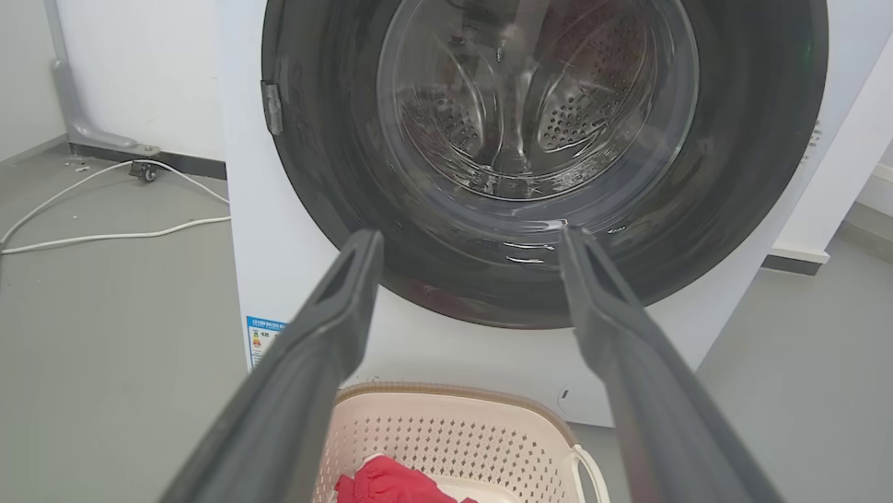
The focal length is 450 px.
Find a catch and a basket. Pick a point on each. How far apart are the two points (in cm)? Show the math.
Catch: pixel (271, 107), depth ≈ 40.3 cm
Basket: pixel (446, 438), depth ≈ 56.1 cm
Gap in the image plane ≈ 40.5 cm
Depth gap = 56.1 - 40.3 = 15.8 cm
Total distance = sqrt(gap in the image plane^2 + depth gap^2) = sqrt(40.5^2 + 15.8^2) = 43.5 cm
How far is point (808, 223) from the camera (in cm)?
116.0
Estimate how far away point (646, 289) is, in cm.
48.1
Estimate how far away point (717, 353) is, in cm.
89.5
